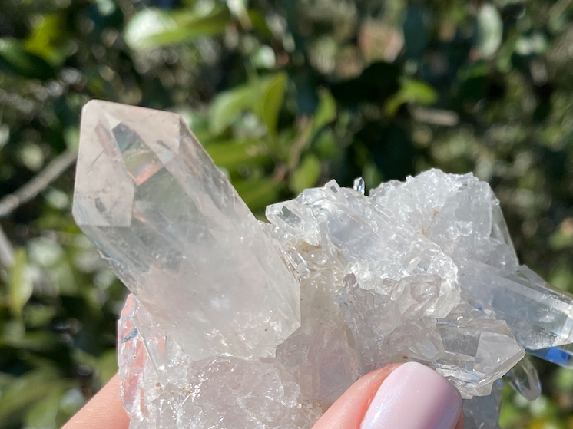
The real-world length of the pointed crystal termination at (180,235) comes to approximately 4 cm.
The breadth of the pointed crystal termination at (180,235) is about 2 cm.
In this image, the depth of the pointed crystal termination at (180,235) is roughly 11 cm.
